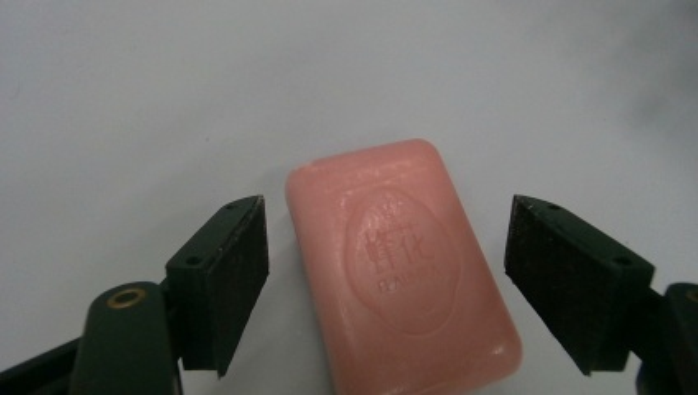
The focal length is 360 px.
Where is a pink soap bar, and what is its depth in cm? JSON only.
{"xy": [420, 336], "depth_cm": 9.7}
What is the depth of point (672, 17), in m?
0.194
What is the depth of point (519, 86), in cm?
16.7
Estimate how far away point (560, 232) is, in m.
0.079
